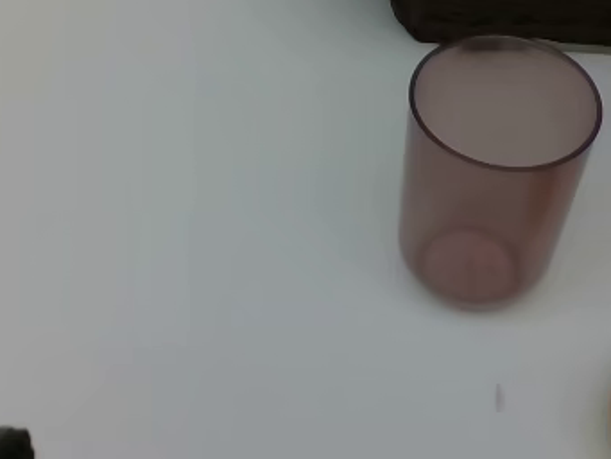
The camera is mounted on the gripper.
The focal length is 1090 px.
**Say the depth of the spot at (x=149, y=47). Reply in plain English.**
About 0.552 meters from the camera.

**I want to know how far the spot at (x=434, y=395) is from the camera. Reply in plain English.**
0.433 meters, roughly.

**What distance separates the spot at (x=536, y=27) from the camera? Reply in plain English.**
Roughly 0.535 meters from the viewpoint.

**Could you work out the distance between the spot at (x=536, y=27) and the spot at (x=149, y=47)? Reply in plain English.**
About 0.195 meters, straight-line.

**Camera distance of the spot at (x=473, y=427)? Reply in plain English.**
Around 0.426 meters.

